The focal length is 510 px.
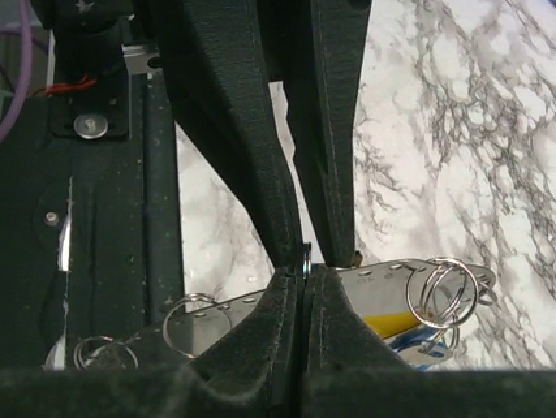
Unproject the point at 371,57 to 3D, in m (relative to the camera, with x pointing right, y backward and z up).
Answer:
(0.118, -0.630, 0.189)

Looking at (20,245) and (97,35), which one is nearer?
(20,245)

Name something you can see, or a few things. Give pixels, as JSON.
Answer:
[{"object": "yellow-capped key", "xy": [388, 319]}, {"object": "blue-capped key", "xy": [418, 343]}]

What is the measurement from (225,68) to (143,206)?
37.6 cm

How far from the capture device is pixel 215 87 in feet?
0.440

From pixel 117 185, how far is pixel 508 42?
56.0cm

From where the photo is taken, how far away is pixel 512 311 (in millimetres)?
492

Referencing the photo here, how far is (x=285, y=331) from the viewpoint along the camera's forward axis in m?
0.094

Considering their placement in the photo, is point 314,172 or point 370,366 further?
point 314,172

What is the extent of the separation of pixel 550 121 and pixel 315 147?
60.1cm

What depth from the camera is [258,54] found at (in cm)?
13.4

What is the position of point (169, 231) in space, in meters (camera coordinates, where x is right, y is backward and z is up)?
(-0.098, -0.484, -0.020)

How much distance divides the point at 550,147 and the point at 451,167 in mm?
154

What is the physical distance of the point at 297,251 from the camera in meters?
0.150

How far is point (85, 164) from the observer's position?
496mm

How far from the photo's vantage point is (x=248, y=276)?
46.8 centimetres

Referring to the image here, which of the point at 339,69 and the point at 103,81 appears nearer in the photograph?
the point at 339,69

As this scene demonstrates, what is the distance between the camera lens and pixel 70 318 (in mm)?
428
